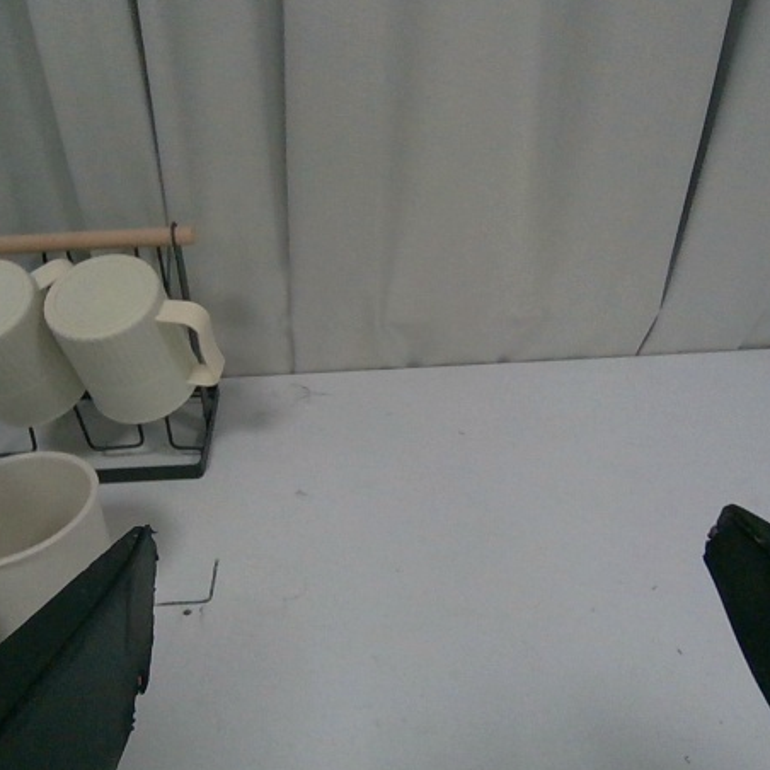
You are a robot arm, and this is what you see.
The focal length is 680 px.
Question: how far is the hand from the cup seen at x=113, y=319 at the finger tips
In cm, please. Digits only.
Answer: 36.0

Question: Which way is the small white mug seen at x=17, y=527 from the fingertips, left or right, and how far? In cm, please.
Answer: left: 21.5

Question: The small white mug seen at x=17, y=527: how far in front of the fingers, along the direction the hand points? In cm, please. Digits only.
Answer: 23.9

